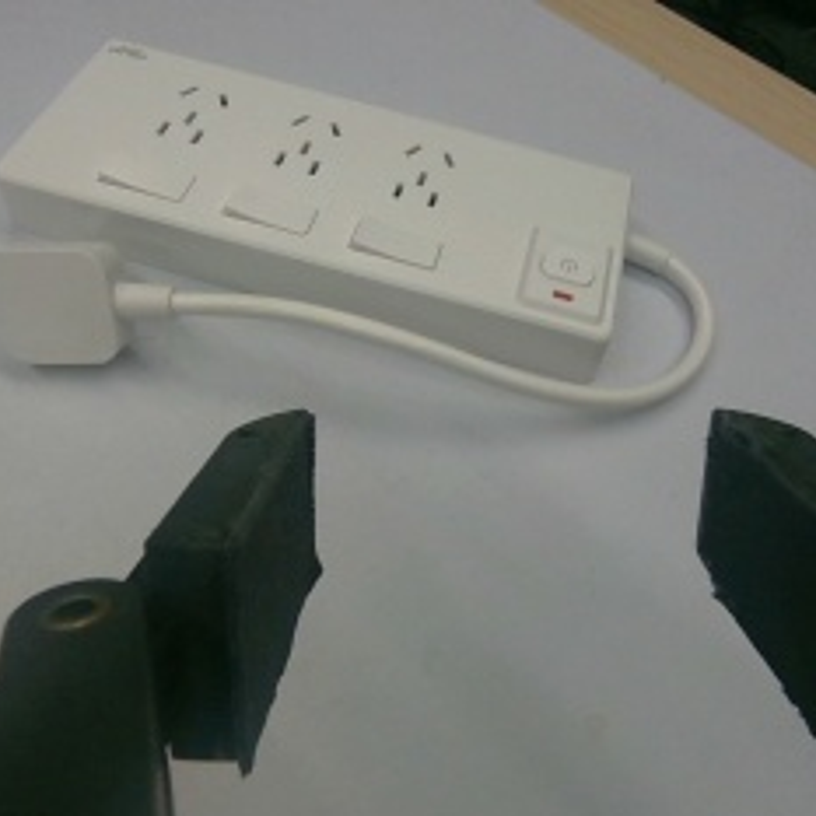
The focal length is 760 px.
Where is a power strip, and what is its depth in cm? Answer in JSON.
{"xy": [267, 187], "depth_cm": 26.6}
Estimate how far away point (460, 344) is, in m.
0.265
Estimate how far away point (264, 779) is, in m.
0.186
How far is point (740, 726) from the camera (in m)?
0.208
